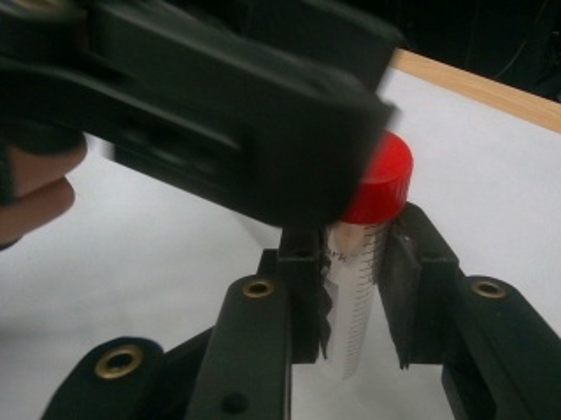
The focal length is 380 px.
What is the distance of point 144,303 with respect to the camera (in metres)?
0.27

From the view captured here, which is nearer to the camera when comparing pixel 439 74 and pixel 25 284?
pixel 25 284

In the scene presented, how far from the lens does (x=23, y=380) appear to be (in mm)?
240

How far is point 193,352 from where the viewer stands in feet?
0.25

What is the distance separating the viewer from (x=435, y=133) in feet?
1.23

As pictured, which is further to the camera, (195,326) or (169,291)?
(169,291)

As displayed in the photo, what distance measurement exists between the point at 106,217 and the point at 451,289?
323 mm

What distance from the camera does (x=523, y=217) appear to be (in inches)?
10.88

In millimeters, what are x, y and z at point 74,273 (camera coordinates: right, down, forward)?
(-154, 48, 300)

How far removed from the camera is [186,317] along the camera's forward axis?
25.5 cm

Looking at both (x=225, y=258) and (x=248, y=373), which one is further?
(x=225, y=258)

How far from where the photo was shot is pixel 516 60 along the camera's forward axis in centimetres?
128.9

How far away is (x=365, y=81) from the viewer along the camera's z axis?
90 mm

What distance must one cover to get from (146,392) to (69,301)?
25.4 cm

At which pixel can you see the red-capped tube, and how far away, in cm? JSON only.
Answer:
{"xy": [355, 296], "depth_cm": 10.7}

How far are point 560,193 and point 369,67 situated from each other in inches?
11.33

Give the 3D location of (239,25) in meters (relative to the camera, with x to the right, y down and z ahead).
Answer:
(-0.010, -0.044, 0.092)

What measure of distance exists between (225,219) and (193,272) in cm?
5.6
